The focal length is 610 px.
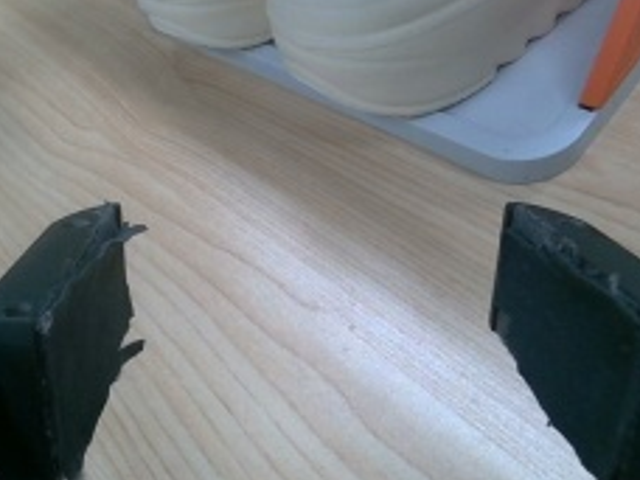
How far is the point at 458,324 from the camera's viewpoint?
0.628ft

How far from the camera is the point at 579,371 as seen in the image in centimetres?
8.4

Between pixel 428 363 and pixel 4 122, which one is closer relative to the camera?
pixel 428 363

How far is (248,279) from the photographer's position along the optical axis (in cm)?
21.9

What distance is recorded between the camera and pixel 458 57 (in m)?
0.204

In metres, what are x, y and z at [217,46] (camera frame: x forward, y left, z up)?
(0.263, 0.045, 0.086)

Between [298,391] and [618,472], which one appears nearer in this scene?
[618,472]

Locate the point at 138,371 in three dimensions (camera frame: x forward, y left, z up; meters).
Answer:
(0.210, 0.064, -0.046)

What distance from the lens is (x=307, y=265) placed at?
216mm

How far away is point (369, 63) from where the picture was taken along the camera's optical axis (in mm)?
200

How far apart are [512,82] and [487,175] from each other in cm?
3.5

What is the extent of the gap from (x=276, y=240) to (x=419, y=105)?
0.070 meters

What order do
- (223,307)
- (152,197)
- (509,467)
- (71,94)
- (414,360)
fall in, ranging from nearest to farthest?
1. (509,467)
2. (414,360)
3. (223,307)
4. (152,197)
5. (71,94)

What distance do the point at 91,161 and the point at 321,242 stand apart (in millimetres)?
126

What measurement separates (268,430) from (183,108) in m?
0.156

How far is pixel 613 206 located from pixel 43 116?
262 millimetres

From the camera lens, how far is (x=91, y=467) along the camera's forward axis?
7.74 inches

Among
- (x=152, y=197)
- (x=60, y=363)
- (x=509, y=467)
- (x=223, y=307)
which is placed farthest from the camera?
(x=152, y=197)

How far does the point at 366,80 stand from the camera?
8.08 inches

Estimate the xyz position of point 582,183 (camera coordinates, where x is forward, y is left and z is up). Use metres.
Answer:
(0.206, -0.085, 0.019)

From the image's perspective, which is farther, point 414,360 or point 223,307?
point 223,307

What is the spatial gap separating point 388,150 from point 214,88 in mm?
95

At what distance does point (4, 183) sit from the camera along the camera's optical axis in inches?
11.14
